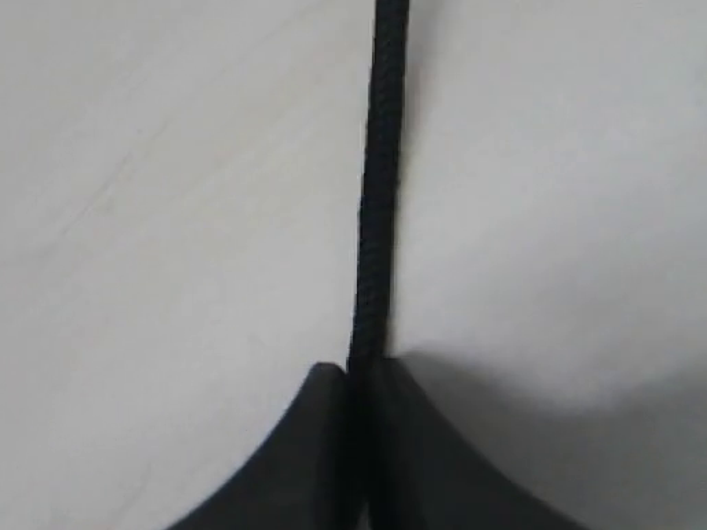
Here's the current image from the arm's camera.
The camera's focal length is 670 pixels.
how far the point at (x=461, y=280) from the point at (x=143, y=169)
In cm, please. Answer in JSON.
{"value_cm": 7.3}

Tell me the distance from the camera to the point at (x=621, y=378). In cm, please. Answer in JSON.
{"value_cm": 10.3}

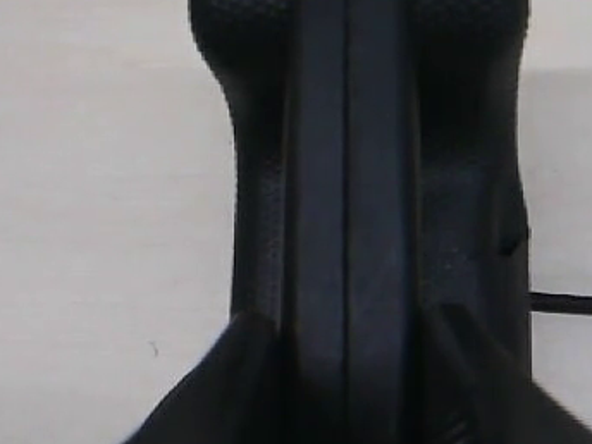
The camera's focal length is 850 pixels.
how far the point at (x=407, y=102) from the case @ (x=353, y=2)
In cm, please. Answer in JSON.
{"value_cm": 1.7}

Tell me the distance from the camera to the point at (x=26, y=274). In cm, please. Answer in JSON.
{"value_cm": 38.2}

